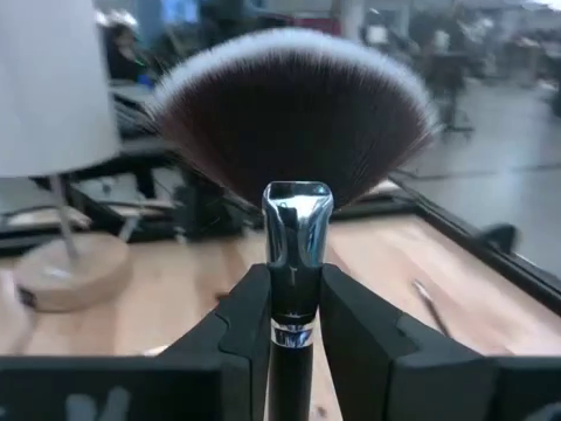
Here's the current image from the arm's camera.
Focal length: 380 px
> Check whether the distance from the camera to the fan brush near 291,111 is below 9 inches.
yes
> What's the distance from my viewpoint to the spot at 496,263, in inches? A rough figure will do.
about 21 inches
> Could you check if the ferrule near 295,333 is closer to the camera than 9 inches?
yes
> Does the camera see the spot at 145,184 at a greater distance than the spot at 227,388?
yes
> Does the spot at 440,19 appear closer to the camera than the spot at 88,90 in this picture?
no
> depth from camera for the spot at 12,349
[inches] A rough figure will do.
about 15 inches
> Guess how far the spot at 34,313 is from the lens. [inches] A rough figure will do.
about 17 inches
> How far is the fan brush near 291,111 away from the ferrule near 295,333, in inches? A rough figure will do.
about 2 inches
